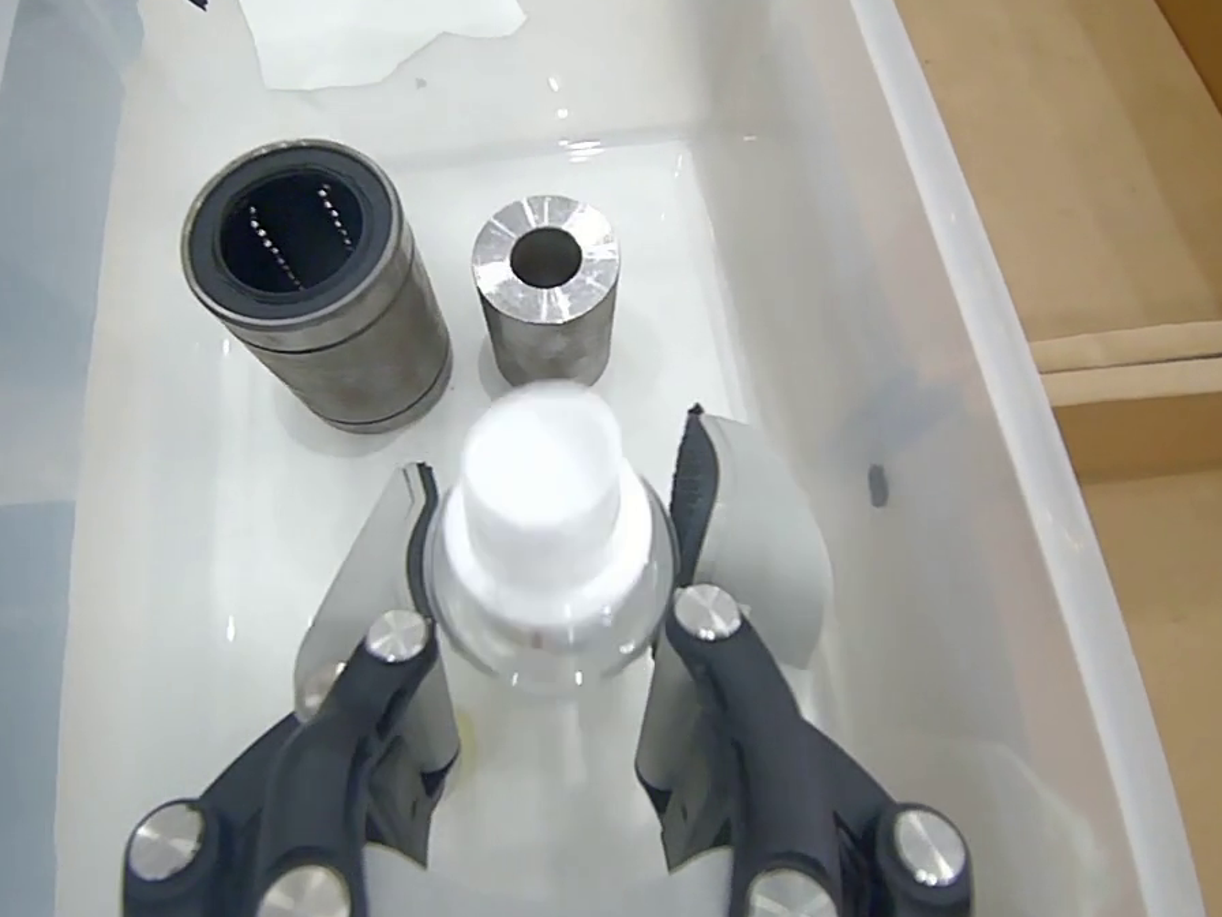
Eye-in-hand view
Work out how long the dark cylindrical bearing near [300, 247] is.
7.8 cm
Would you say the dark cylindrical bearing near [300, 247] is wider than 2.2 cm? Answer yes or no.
Yes
